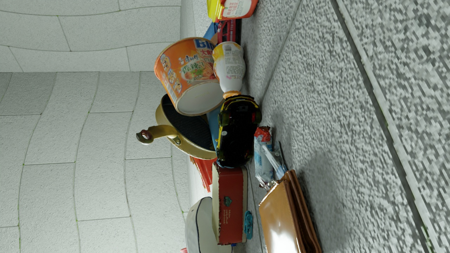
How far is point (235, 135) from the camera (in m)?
0.556
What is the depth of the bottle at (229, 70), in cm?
62.6
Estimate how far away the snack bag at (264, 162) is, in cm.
49.2
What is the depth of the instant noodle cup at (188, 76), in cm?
70.2
